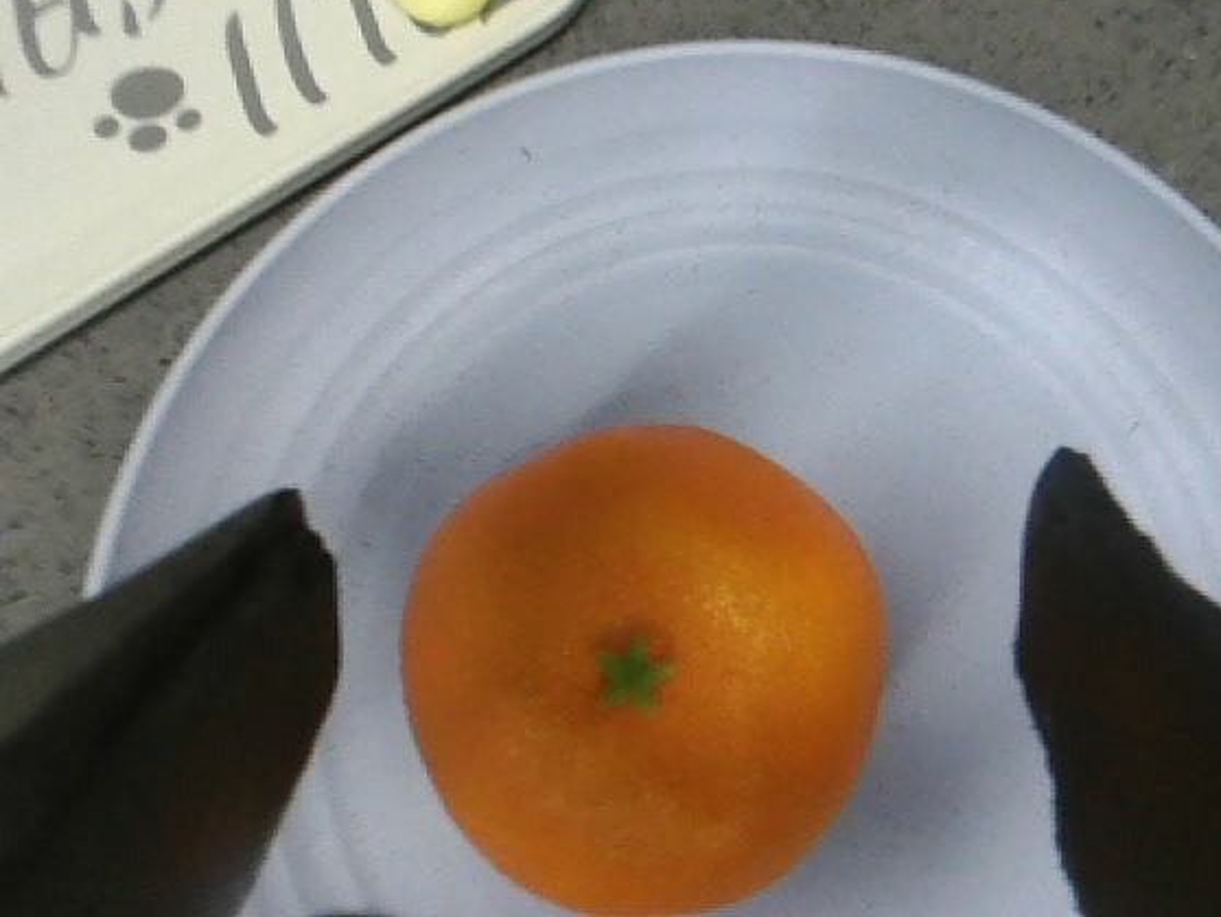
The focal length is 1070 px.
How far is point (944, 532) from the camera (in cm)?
21.5
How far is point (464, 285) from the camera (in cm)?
21.4
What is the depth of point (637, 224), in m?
0.221
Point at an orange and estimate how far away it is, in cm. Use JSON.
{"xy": [644, 620], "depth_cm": 14.5}
